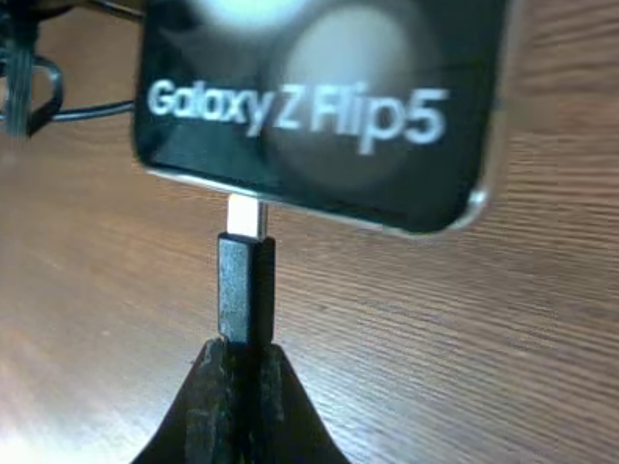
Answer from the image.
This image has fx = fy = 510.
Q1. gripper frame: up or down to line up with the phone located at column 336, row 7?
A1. up

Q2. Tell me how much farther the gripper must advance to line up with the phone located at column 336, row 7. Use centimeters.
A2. approx. 0.7 cm

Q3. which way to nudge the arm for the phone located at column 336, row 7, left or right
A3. right

